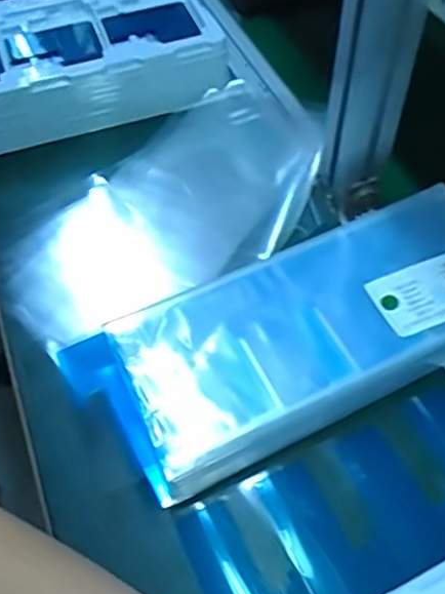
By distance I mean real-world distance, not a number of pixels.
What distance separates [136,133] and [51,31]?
0.474 ft

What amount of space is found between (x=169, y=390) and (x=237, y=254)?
0.154 meters

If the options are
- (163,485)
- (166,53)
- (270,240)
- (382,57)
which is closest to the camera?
(163,485)

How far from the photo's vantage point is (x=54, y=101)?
58.0cm

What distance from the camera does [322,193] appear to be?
0.535m

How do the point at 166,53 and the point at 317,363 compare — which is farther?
the point at 166,53

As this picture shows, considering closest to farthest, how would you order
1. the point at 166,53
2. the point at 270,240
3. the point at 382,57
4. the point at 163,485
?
1. the point at 163,485
2. the point at 382,57
3. the point at 270,240
4. the point at 166,53

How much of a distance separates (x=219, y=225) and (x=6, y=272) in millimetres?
187

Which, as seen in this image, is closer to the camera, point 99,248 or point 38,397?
point 38,397

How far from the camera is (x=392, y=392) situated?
0.431 metres

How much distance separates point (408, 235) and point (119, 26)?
0.376m

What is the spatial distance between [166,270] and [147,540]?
0.700ft

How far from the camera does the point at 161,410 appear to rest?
0.396 metres

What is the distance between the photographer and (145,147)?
1.942 ft

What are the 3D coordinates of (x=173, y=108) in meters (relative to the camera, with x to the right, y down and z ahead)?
(-0.051, -0.195, 0.628)

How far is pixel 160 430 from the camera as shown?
15.25 inches

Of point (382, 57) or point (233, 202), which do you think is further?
point (233, 202)

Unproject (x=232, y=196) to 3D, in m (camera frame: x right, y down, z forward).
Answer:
(0.008, -0.090, 0.547)

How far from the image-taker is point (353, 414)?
0.424 meters

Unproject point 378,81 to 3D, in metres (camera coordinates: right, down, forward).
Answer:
(0.114, -0.157, 0.447)

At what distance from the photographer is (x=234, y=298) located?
0.441 meters

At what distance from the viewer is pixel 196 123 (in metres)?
0.616

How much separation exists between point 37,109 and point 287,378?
1.202ft
